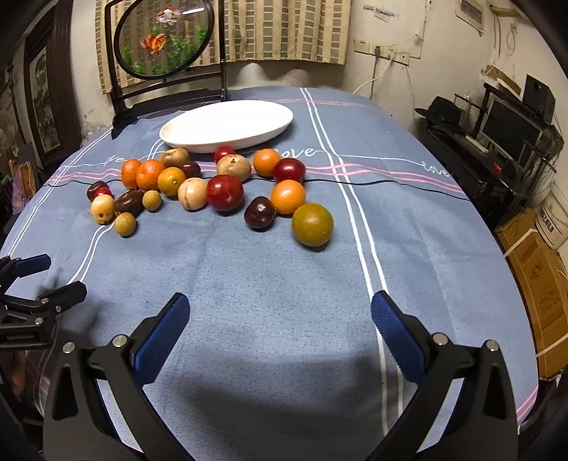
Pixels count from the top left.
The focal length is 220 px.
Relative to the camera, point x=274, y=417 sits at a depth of 10.4 cm.
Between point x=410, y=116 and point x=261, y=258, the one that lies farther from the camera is point x=410, y=116.
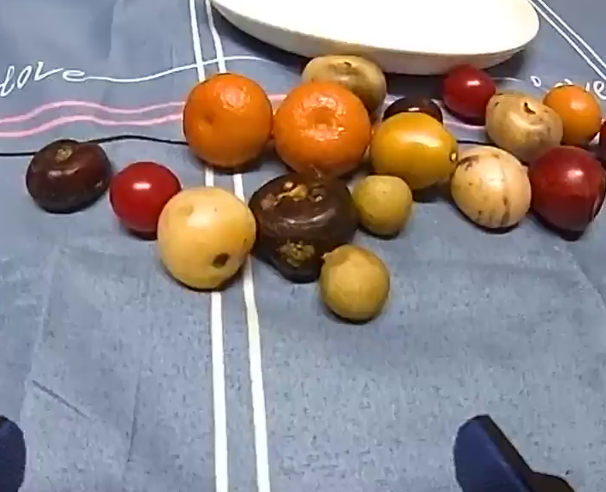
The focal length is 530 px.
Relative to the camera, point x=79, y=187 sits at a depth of 22.3 cm.
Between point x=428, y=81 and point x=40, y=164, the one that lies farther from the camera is point x=428, y=81.
